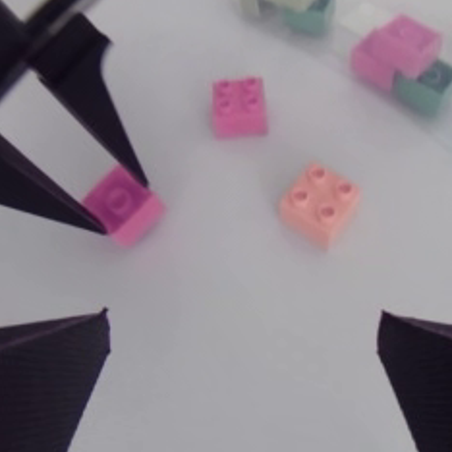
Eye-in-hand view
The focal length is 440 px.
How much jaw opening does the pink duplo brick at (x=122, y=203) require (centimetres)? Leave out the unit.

3.7

